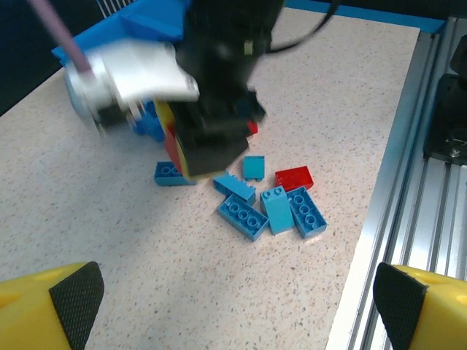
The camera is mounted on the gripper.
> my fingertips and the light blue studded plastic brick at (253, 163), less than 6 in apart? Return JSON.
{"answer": false}
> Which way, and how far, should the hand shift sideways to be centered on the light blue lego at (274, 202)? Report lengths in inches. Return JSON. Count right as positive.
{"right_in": 1.9}
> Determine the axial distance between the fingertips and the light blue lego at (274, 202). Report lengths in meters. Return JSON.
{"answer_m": 0.246}
